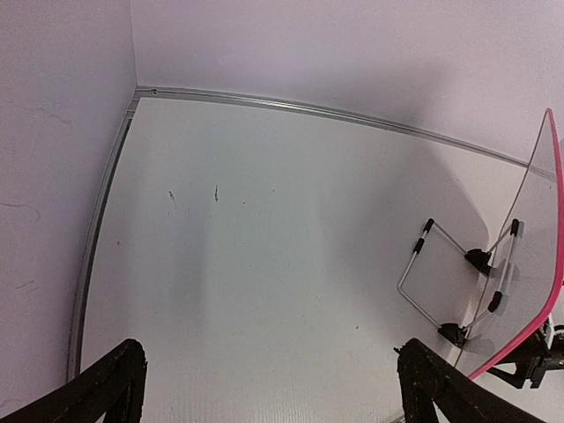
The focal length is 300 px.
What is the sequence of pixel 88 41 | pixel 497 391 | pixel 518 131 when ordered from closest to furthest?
pixel 88 41 < pixel 497 391 < pixel 518 131

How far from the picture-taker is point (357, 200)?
46.2cm

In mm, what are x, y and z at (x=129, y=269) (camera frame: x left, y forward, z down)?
(178, 336, 78)

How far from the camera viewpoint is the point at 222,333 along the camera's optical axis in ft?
1.064

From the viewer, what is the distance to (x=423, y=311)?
38.9 centimetres

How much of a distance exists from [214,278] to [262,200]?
0.131m

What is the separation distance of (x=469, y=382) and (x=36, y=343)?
338 millimetres

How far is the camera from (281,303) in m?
0.357

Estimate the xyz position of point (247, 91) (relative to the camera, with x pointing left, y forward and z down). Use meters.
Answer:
(0.051, 0.537, -0.216)

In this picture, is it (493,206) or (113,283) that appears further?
(493,206)

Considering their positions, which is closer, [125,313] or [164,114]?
[125,313]

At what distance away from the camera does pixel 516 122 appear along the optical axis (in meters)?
0.590

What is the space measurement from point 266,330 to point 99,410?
0.295 meters

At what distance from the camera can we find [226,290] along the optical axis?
1.151 feet

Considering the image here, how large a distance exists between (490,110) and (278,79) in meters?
0.512

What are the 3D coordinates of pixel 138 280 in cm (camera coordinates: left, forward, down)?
(16.5, 33.2, 9.1)

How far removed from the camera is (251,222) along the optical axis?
0.403 meters

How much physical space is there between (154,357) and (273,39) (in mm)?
494

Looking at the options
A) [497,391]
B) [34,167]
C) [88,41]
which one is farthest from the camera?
[497,391]

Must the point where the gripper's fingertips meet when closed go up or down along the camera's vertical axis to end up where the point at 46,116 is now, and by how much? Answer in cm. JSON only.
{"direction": "up", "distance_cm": 13.9}

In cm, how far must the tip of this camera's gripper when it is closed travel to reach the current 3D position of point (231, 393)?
25.9

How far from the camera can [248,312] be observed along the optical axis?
343mm

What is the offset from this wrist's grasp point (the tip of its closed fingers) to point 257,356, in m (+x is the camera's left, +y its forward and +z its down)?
(0.020, 0.225, 0.123)

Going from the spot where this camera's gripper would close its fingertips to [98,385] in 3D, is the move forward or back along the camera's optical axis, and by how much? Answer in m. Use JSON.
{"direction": "back", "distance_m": 0.032}

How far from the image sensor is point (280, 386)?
1.004 ft

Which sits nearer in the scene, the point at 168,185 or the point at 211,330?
the point at 211,330

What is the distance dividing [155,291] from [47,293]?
0.428ft
